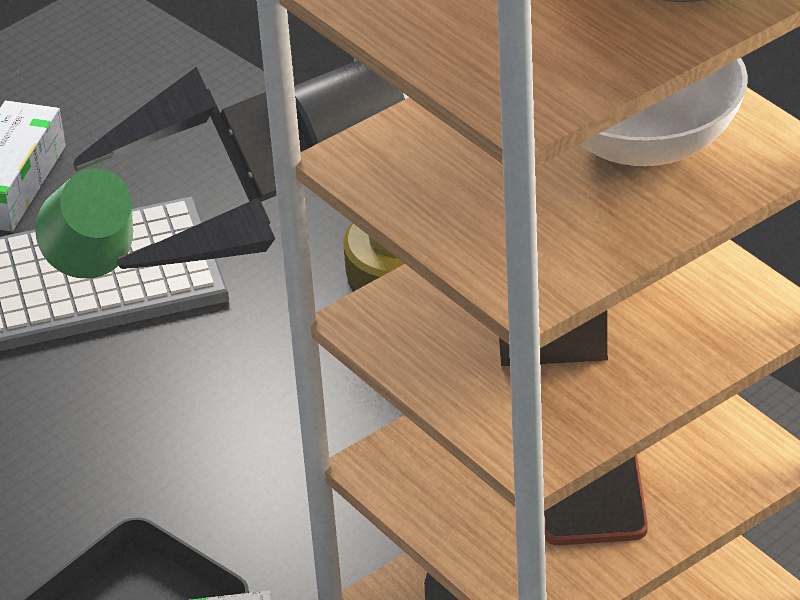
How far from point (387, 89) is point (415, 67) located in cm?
42.3

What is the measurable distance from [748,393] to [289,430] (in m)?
0.352

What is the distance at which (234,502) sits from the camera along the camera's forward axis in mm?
2084

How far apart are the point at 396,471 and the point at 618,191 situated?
0.994 feet

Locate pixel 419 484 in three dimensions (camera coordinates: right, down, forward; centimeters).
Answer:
(1.3, 12.4, 188.5)

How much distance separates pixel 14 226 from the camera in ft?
7.688

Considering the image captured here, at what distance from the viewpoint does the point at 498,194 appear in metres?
1.698

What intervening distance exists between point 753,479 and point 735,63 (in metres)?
0.309

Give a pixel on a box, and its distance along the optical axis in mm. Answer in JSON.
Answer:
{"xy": [26, 155], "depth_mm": 2352}

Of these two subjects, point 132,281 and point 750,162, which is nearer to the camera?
point 750,162

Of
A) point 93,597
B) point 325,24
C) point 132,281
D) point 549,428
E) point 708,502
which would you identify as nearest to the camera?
point 325,24

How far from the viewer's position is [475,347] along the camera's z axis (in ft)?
5.873

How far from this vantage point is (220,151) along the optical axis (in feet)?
7.913

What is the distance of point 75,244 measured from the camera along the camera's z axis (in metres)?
1.943

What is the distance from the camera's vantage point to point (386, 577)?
2.002 m

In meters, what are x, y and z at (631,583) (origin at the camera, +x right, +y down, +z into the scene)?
(0.149, 0.183, 1.806)

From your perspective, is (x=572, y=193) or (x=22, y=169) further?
(x=22, y=169)

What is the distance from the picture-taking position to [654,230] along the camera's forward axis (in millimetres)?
1664
